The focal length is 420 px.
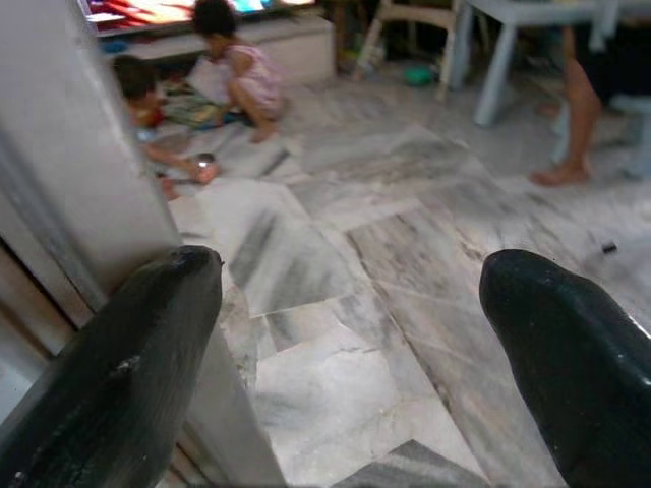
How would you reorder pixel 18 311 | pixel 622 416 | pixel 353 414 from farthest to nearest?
pixel 353 414 > pixel 18 311 > pixel 622 416

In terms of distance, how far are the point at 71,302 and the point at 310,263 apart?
3.710 feet

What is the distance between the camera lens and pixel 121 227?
88mm

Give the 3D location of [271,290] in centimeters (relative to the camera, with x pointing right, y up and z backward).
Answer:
(-15.8, -12.8, -115.4)

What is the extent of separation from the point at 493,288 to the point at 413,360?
94.1cm

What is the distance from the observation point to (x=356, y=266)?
47.55 inches

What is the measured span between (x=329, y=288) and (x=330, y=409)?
34.2 cm

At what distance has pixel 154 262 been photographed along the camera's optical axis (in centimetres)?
8.0

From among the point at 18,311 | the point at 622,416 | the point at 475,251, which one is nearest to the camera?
the point at 622,416

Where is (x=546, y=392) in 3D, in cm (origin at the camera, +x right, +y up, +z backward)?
(4.1, -2.8, -7.8)

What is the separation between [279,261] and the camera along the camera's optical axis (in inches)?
48.61

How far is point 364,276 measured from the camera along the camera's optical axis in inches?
46.57

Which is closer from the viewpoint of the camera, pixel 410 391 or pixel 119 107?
pixel 119 107

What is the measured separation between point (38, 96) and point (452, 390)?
985 millimetres

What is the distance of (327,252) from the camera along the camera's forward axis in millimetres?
1255

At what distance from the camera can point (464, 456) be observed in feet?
2.729

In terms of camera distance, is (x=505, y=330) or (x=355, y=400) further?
(x=355, y=400)

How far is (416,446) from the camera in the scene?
2.783 ft

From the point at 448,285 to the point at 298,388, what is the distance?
500mm

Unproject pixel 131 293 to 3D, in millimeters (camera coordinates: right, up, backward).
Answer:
(-35, -9, -74)

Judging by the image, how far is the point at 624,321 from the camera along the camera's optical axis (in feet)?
0.214

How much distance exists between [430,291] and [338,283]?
0.839 feet
